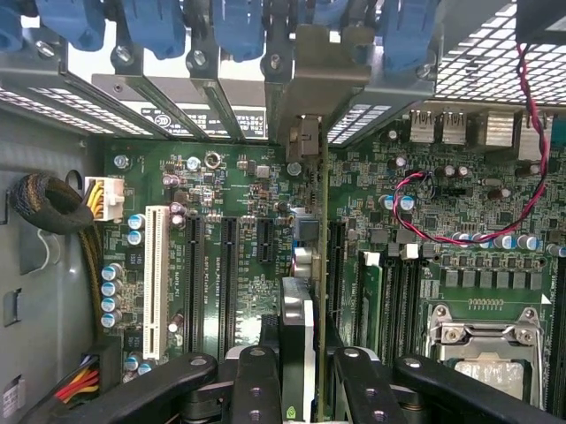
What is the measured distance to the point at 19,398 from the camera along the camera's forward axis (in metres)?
0.152

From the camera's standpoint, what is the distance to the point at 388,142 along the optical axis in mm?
204

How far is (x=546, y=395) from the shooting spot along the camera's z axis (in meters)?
0.216

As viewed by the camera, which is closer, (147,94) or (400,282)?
(147,94)

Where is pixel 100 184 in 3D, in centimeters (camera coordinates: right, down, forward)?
(-9.4, -1.7, 17.9)

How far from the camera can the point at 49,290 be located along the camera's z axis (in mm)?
168

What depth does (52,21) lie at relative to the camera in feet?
0.265

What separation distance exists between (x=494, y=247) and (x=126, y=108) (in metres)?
0.213

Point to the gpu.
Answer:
(298, 309)

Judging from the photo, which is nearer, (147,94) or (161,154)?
(147,94)

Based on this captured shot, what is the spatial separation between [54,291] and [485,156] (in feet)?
0.814

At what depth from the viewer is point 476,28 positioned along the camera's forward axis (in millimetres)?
99

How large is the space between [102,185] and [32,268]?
5.0cm

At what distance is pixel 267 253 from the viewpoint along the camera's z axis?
0.670 ft

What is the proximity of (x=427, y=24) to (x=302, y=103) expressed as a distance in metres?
0.043

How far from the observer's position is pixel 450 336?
8.18 inches

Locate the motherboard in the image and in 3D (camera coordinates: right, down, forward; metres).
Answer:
(248,189), at (-0.020, -0.016, 0.205)

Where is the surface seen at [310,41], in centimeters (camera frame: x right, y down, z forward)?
(0.8, -4.6, 9.1)

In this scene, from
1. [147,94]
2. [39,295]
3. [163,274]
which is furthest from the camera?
[163,274]
